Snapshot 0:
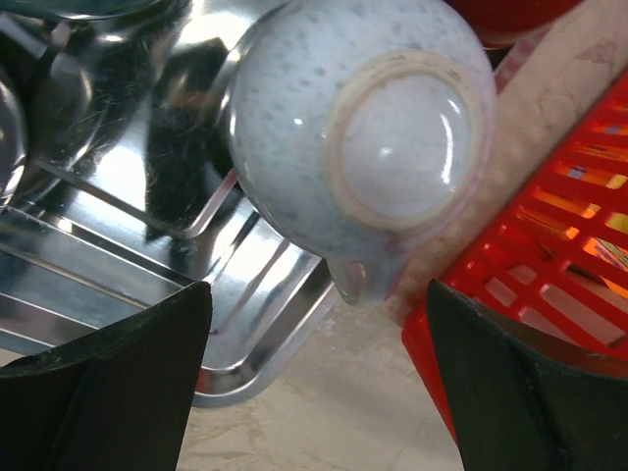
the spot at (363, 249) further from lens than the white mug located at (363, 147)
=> Yes
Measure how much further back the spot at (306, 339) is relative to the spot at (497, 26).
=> About 9.8 cm
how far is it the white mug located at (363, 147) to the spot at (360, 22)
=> About 3.3 cm
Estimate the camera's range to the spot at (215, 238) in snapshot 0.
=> About 19.9 cm
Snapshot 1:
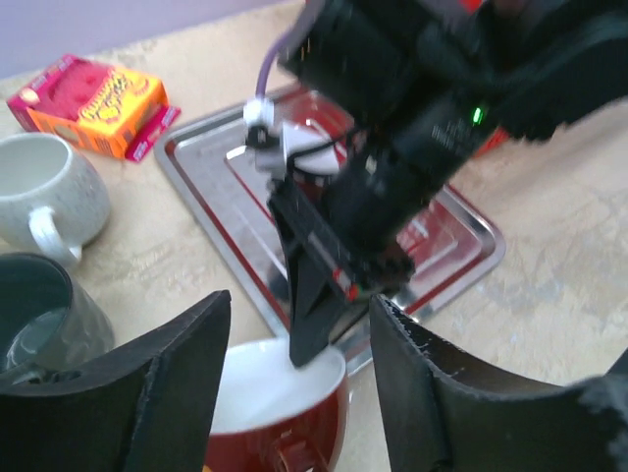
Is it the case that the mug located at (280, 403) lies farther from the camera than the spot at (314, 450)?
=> Yes
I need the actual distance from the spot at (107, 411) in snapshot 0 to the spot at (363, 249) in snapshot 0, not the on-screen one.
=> About 8.3 cm
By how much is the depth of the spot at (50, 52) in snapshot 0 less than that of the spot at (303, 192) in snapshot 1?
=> 8.5 cm
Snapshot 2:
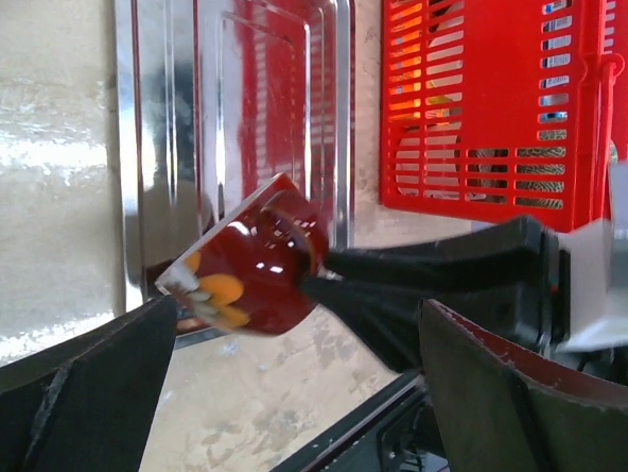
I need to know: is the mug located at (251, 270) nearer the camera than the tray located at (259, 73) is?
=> Yes
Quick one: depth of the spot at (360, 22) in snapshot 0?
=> About 10.3 cm
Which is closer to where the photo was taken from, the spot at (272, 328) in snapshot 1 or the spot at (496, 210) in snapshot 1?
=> The spot at (272, 328) in snapshot 1
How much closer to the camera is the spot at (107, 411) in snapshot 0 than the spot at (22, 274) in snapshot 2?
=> 16.6 cm
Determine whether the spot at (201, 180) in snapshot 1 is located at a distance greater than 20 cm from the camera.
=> Yes
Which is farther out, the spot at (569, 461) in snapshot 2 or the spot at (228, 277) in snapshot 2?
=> The spot at (228, 277) in snapshot 2
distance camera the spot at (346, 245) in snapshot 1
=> About 22.1 cm
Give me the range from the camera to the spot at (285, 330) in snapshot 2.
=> About 24.6 cm
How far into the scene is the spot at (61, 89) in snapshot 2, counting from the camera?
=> About 25.0 cm
